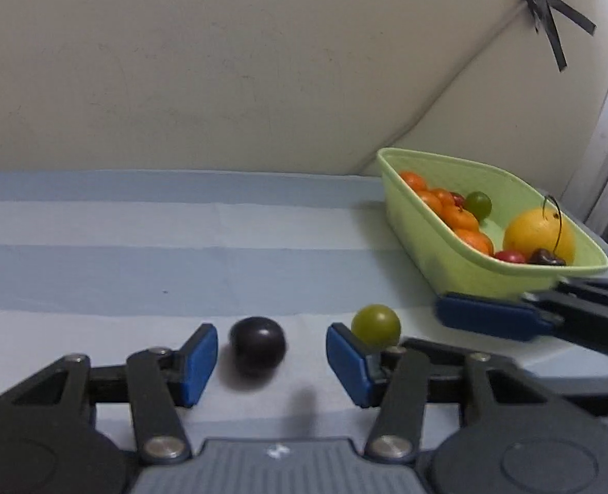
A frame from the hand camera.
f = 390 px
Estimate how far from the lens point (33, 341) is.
148 millimeters
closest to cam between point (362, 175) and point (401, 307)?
point (401, 307)
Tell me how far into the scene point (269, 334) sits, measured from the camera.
159 millimeters
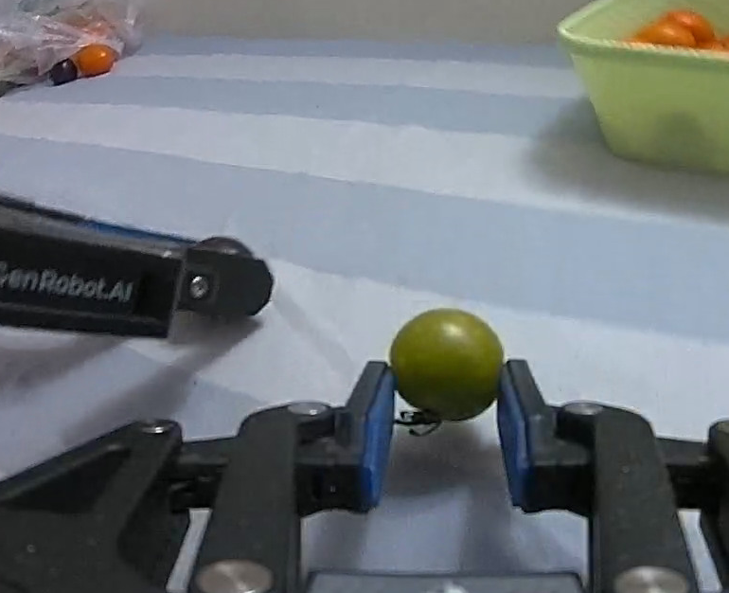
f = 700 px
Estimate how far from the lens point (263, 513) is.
74 millimeters
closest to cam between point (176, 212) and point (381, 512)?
point (381, 512)
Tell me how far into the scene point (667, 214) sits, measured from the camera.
235 millimeters
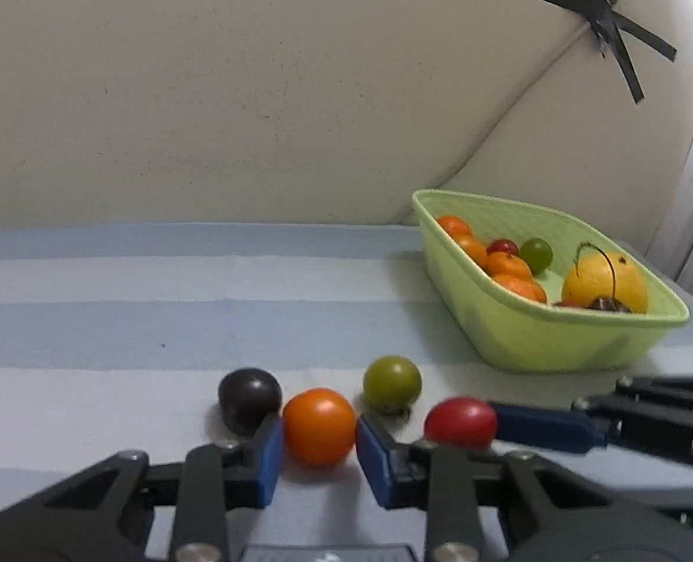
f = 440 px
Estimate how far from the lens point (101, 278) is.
246 millimeters
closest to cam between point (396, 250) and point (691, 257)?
point (396, 250)
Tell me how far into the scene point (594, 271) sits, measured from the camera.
249 millimeters
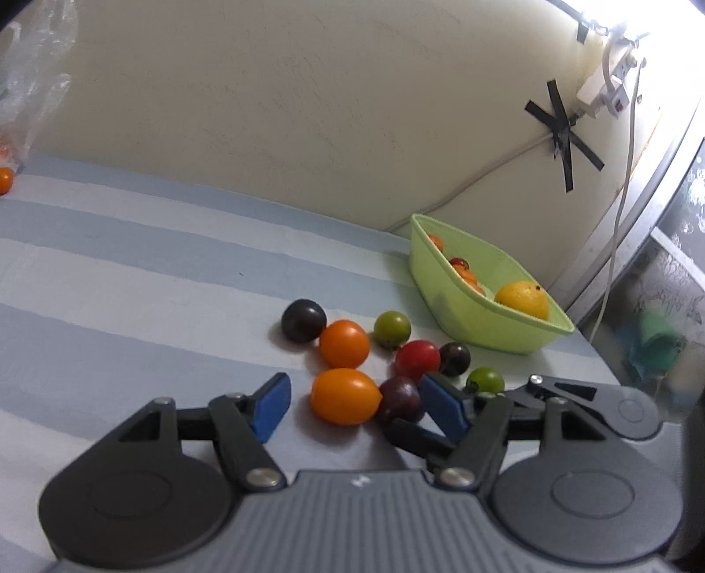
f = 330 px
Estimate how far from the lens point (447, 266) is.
253 millimeters
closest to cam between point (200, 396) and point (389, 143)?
point (200, 396)
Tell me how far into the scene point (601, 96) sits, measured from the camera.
283 millimeters
